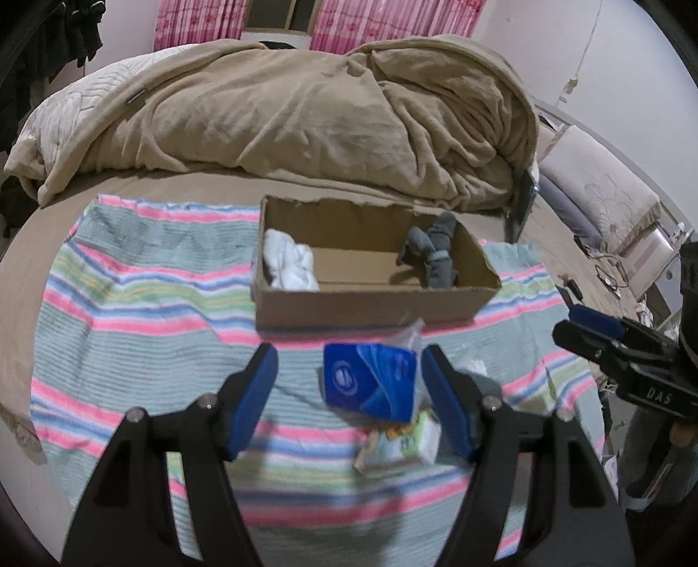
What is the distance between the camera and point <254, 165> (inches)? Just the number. 16.7
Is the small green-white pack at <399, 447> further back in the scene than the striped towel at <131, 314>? no
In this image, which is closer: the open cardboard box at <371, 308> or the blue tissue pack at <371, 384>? blue tissue pack
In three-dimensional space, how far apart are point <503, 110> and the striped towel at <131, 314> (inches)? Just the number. 28.0
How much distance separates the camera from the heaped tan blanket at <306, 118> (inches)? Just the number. 15.6
